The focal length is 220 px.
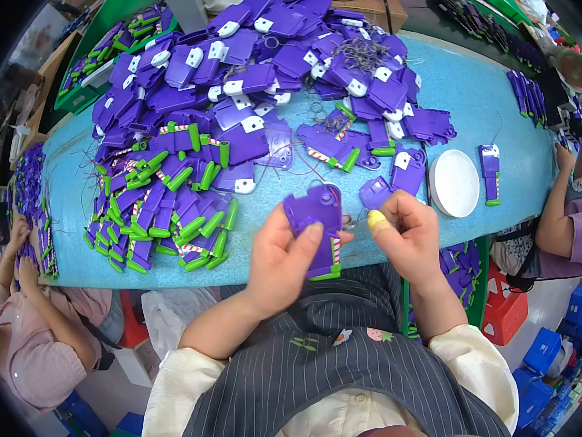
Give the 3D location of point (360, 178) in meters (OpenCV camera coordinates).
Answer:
(0.099, -0.058, 0.306)

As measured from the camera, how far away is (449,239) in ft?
1.01

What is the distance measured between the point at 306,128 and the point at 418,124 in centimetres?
17.3

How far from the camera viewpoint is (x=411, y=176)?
0.966 ft

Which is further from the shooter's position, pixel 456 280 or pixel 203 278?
pixel 456 280

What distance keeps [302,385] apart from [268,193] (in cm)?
24.1

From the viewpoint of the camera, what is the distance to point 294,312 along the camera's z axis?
0.35m

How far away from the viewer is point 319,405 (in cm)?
17.0

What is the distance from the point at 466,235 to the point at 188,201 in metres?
0.45

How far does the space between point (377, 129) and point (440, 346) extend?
0.34 m

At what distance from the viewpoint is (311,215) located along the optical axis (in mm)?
215

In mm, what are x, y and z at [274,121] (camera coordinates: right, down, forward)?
(-24, -136, 292)

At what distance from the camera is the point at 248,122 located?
10.48 inches

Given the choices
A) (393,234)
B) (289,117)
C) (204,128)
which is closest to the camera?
(393,234)

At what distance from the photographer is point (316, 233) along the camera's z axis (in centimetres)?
21.0

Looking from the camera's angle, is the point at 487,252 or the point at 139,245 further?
the point at 487,252

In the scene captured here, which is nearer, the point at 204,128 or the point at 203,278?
the point at 204,128

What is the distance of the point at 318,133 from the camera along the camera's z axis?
29.0cm

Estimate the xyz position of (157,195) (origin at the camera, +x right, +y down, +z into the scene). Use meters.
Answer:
(-0.178, -0.031, 0.257)

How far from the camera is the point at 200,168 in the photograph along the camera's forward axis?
0.28 m

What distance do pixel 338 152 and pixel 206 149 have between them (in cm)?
17.4

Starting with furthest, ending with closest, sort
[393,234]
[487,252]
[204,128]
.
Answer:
[487,252]
[204,128]
[393,234]

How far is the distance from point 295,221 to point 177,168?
173 millimetres
